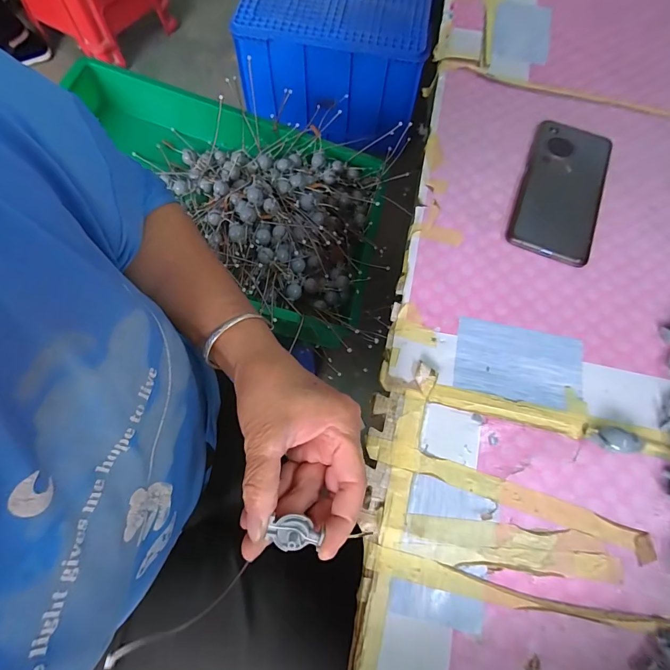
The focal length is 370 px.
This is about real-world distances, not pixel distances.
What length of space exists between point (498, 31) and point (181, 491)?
0.63m

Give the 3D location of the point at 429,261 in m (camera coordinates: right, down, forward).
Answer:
(0.090, -0.071, 0.359)

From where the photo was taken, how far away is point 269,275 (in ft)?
1.92

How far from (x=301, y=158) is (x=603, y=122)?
0.45 meters

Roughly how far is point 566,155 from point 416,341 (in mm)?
259

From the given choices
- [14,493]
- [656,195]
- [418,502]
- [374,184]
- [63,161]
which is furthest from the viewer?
[374,184]

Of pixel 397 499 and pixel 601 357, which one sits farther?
pixel 601 357

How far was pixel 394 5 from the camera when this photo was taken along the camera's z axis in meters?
1.08

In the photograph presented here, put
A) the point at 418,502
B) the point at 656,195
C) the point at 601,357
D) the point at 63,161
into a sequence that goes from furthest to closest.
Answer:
1. the point at 656,195
2. the point at 601,357
3. the point at 418,502
4. the point at 63,161

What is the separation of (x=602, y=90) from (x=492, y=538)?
0.49 meters

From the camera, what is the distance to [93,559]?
22.0 cm

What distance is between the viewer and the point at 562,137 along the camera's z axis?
0.40m

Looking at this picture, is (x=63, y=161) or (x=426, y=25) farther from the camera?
(x=426, y=25)

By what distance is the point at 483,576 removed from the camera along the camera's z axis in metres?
0.27

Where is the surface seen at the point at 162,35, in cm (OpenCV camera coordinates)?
(-65.7, -114.3, 143.2)

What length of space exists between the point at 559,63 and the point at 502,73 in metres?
0.07

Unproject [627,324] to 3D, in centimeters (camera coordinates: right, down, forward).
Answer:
(26.5, -1.0, 33.9)

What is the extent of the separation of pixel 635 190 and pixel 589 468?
28.9 centimetres

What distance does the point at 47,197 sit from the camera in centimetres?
19.7

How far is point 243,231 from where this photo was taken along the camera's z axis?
0.58 metres

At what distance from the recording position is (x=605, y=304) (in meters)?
0.34

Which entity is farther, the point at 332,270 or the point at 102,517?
the point at 332,270

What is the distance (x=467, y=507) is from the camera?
284 millimetres
